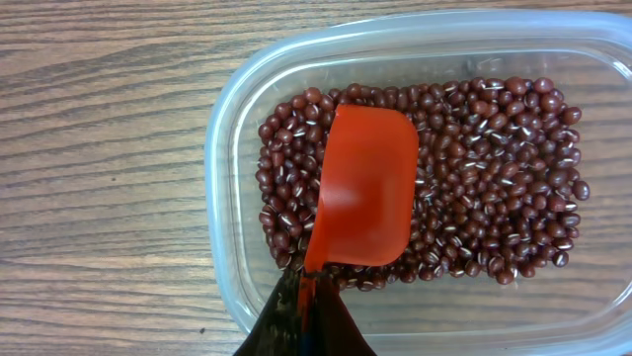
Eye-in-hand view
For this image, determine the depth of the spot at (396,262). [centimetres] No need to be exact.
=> 16
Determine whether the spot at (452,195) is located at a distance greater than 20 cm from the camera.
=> no
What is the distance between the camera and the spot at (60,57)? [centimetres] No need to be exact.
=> 18
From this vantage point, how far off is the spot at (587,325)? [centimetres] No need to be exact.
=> 18
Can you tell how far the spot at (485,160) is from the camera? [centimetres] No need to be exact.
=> 15
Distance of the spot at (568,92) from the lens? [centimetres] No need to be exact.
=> 17
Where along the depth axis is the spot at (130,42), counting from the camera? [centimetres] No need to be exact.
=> 17
